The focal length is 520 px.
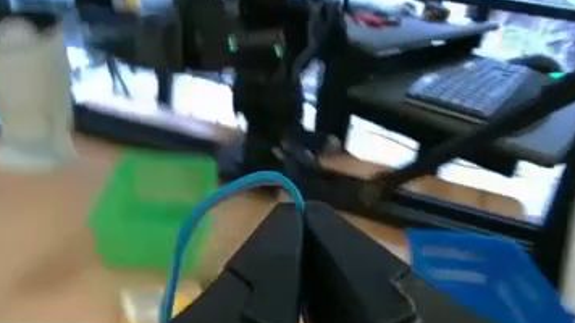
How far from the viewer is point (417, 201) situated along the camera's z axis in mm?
692

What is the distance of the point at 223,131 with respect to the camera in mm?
817

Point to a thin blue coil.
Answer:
(220, 215)

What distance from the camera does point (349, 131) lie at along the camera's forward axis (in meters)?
0.971

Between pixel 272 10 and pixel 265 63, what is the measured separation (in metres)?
0.057

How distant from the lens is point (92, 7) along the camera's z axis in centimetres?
193.3

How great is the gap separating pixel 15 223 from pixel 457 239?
0.466 metres

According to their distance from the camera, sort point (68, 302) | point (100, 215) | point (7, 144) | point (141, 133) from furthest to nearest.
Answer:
1. point (141, 133)
2. point (7, 144)
3. point (100, 215)
4. point (68, 302)

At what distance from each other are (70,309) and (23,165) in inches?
10.59

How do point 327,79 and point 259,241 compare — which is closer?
point 259,241

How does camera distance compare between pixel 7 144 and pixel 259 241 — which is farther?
pixel 7 144

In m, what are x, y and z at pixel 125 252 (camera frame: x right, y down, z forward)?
(-0.153, 0.086, 0.487)

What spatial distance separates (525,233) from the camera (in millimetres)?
669

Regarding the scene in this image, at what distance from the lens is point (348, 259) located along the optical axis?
0.080 meters

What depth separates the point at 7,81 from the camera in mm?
573

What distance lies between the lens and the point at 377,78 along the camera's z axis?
98.0 centimetres

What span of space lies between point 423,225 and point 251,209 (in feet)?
0.691

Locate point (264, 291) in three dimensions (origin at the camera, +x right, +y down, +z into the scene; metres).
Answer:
(-0.003, 0.017, 0.069)
